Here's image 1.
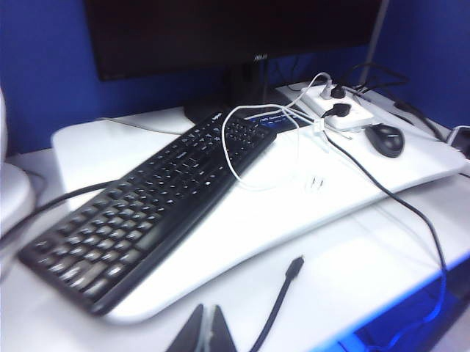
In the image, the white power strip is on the right.
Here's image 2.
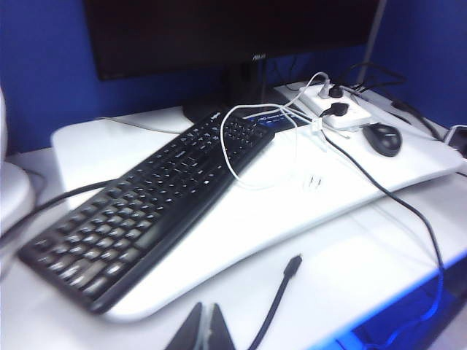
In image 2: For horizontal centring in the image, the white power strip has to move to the left.
